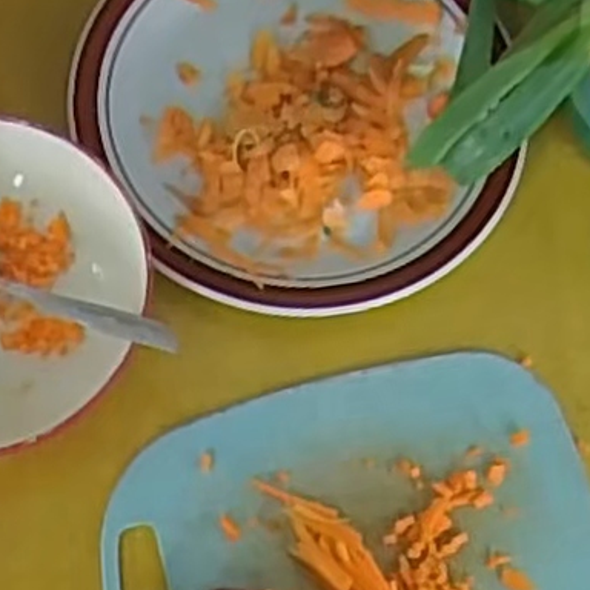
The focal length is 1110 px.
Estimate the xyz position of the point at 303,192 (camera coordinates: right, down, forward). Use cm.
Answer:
(0.4, -5.4, 59.9)

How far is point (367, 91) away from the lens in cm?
62.4

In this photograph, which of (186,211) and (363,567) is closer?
(363,567)

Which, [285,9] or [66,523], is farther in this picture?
[285,9]

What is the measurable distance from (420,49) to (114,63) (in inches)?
6.73

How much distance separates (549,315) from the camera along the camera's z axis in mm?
622

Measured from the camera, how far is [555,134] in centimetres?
64.3

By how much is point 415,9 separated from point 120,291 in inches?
9.48

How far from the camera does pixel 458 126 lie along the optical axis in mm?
550

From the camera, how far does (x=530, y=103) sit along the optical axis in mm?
565

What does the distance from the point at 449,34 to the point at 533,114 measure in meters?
0.096

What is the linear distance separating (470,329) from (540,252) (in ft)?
0.201

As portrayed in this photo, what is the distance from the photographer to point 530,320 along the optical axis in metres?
0.621

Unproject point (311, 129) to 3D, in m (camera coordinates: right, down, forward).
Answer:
(0.008, -0.088, 0.606)

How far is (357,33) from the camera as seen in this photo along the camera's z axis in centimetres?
63.9

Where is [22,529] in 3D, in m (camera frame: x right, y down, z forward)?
(-0.139, 0.119, 0.556)

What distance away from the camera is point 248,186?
1.965 ft

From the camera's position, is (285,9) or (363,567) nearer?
(363,567)

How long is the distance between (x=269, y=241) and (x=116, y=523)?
0.545 feet

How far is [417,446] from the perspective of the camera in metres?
0.571

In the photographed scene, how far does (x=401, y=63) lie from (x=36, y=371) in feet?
0.871
